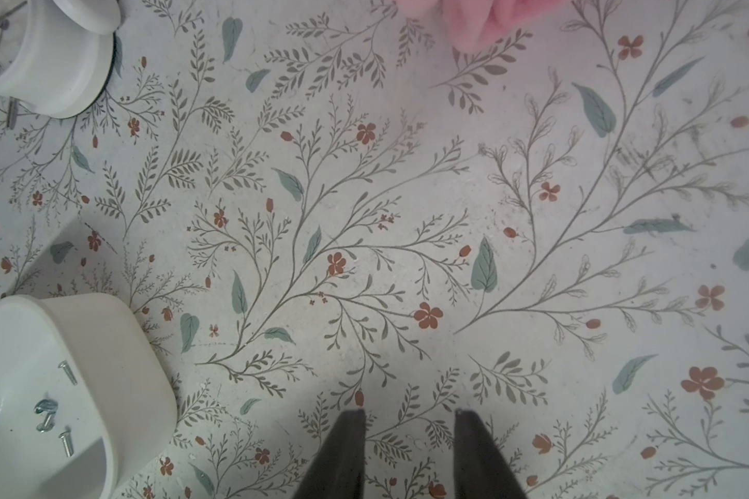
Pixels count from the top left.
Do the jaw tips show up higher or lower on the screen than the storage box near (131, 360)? In the image, the jaw tips appear lower than the storage box near (131, 360).
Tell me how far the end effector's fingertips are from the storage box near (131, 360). Estimated at 28.9 cm.
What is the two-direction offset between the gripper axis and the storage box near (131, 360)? It's 22.2 cm left and 11.9 cm down.
